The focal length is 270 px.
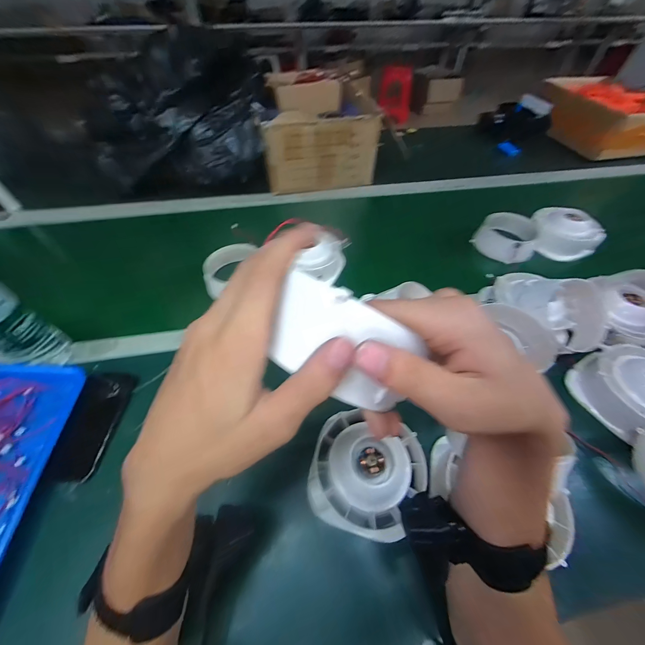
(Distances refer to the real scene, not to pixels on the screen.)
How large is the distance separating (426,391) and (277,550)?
0.364 meters

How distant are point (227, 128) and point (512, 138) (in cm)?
109.8

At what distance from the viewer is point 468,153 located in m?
0.883

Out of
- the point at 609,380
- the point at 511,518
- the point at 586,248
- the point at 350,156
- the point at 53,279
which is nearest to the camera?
the point at 511,518

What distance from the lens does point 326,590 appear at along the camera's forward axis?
13.46 inches

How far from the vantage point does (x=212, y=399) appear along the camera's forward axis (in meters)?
0.134

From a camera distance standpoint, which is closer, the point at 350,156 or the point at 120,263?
the point at 350,156

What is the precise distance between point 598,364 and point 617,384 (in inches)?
1.27

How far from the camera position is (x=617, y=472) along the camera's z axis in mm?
354

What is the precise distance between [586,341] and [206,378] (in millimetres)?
602

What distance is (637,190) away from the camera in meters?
0.804

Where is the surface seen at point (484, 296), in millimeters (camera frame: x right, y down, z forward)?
(315, -50, 533)

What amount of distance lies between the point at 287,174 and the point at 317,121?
13.5cm

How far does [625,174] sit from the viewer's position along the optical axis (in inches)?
31.85

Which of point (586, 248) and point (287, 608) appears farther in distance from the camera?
point (586, 248)

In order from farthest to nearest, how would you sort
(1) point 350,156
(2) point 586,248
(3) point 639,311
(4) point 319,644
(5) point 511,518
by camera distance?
(1) point 350,156 → (2) point 586,248 → (3) point 639,311 → (4) point 319,644 → (5) point 511,518

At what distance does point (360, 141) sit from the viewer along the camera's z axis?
2.288 feet

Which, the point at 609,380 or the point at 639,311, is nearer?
the point at 609,380

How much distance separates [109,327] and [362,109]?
3.518ft

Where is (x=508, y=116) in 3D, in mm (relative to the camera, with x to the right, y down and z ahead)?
(715, -791, 1054)

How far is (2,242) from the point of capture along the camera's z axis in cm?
69.4

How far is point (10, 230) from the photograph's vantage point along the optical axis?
2.303 ft

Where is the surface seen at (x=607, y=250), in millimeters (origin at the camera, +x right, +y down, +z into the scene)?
(993, -251, 957)
